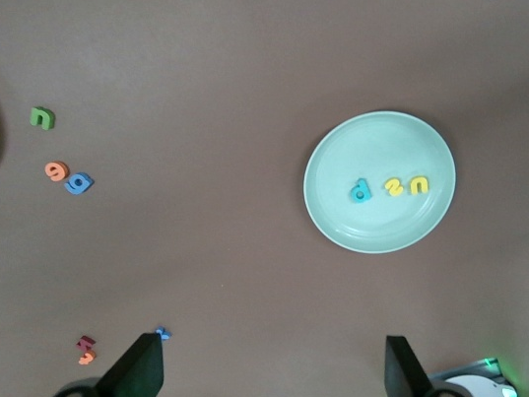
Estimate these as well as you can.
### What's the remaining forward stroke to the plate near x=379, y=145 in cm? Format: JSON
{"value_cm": 34.7}

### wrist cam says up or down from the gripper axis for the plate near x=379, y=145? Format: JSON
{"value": "up"}

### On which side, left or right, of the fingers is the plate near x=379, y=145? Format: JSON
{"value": "right"}

